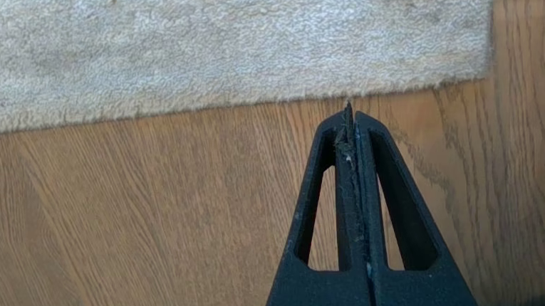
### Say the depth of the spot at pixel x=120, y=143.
0.504 meters

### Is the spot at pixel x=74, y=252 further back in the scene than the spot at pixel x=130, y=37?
Yes

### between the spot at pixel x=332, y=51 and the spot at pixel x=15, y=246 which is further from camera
The spot at pixel x=15, y=246

